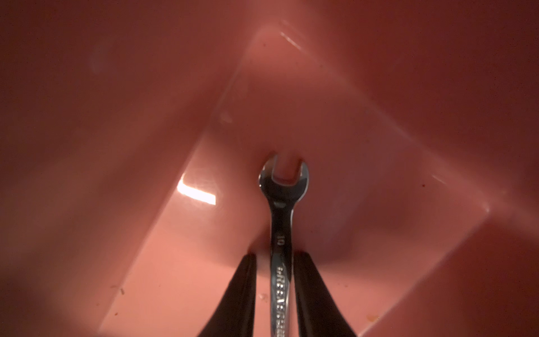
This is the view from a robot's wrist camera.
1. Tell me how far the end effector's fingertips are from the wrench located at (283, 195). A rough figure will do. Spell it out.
four centimetres
